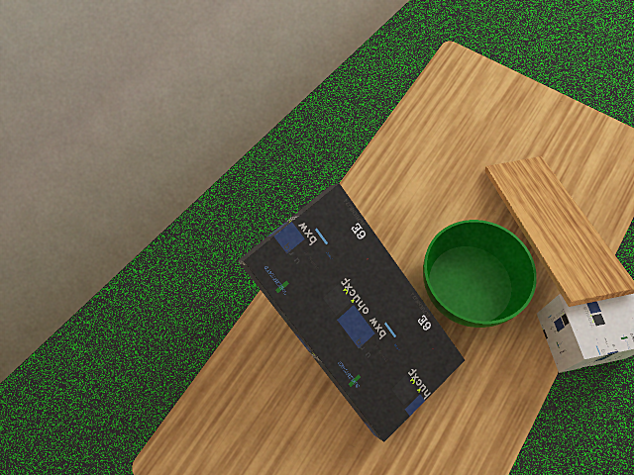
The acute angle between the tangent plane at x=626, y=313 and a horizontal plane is 0 deg.
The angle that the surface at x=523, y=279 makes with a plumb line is 13 deg.
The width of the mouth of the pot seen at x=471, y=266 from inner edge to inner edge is 4.4 inches.
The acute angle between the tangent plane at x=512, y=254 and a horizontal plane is 76 deg.
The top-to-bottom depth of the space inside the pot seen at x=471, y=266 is 1.7 inches.
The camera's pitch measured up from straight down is 24 deg.
